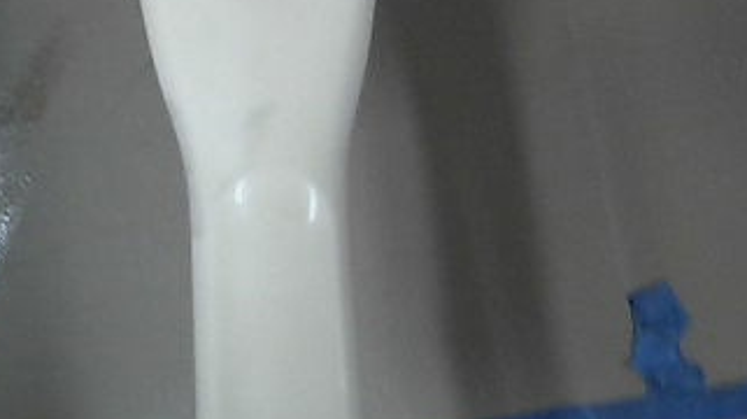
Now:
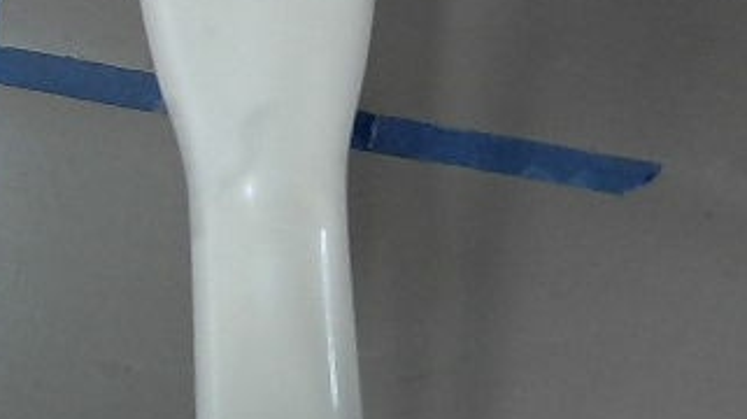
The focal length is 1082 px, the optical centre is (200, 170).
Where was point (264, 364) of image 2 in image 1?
moved
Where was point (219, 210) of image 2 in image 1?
moved
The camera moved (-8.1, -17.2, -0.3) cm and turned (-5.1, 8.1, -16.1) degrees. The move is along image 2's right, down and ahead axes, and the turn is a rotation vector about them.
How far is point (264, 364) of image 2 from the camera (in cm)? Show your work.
In image 1: it moved, so can't triangulate
Depth ≈ 14.9 cm
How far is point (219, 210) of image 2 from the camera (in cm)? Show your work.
In image 1: it moved, so can't triangulate
Depth ≈ 15.4 cm
